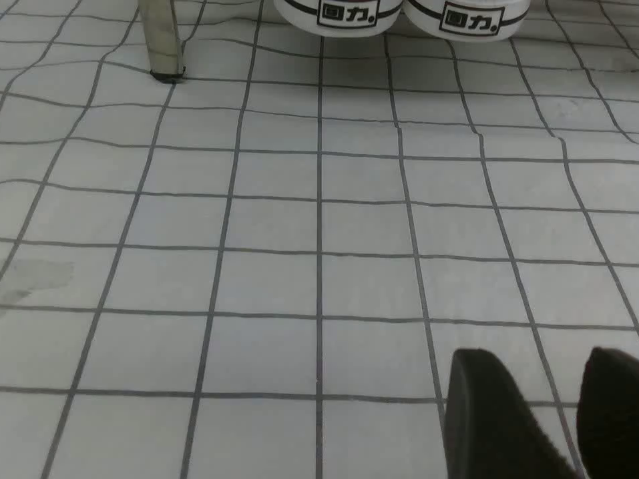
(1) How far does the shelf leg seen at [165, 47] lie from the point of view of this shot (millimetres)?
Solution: Close to 410mm.
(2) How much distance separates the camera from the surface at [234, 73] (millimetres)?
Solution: Somewhere near 441mm.
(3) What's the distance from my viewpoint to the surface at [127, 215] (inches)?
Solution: 12.9in or so.
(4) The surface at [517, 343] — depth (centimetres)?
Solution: The surface at [517, 343] sits about 28.0cm away.
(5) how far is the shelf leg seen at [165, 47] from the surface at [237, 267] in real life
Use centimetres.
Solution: Roughly 18.9cm in a straight line.
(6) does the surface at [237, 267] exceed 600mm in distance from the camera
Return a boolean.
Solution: false
